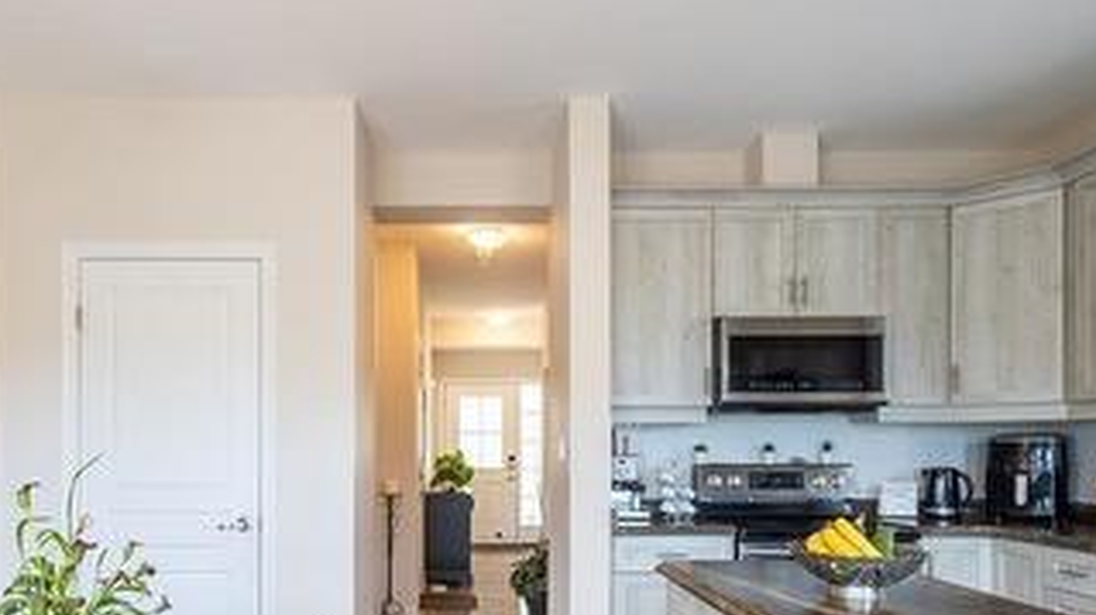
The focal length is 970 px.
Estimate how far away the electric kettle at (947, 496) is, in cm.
455.7
